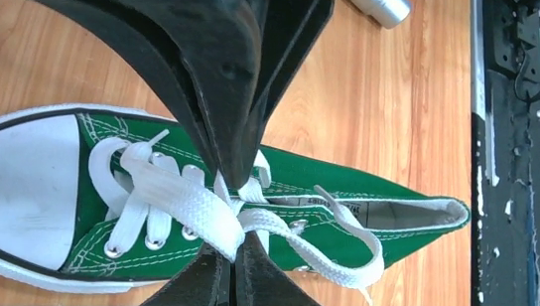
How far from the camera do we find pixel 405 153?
1.118 feet

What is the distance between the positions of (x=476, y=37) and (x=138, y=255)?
1.226 feet

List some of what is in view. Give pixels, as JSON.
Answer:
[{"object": "white lace", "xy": [182, 198]}]

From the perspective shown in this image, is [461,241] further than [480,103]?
No

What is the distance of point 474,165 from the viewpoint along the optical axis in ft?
1.240

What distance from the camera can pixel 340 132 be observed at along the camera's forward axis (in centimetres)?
31.5

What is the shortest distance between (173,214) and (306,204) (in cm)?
10.6

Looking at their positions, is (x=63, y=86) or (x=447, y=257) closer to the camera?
(x=63, y=86)

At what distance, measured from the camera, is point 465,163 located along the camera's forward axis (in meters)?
0.371

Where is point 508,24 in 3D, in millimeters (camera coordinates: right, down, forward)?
(225, -121, 431)

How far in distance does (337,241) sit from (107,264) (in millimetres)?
116

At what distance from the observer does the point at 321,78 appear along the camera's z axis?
317 millimetres

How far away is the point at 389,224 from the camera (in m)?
0.240

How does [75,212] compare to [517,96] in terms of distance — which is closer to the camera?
[75,212]

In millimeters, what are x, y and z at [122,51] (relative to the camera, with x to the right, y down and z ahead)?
(-39, -27, 113)

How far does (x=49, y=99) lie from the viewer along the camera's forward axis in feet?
0.733

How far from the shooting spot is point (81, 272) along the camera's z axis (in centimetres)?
17.9

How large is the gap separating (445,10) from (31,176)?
371 millimetres
